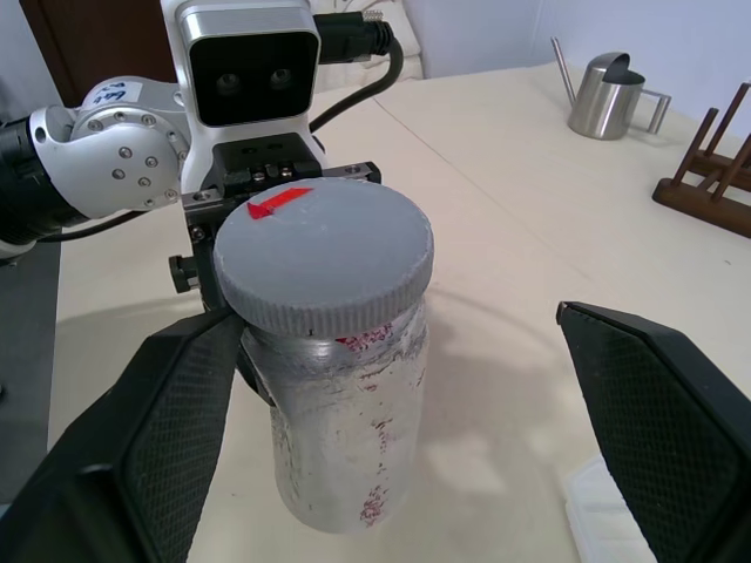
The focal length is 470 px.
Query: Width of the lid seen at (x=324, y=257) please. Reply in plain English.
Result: Probably around 2 in.
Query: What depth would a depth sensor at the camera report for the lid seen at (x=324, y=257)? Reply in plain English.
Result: I'd say 4 in.
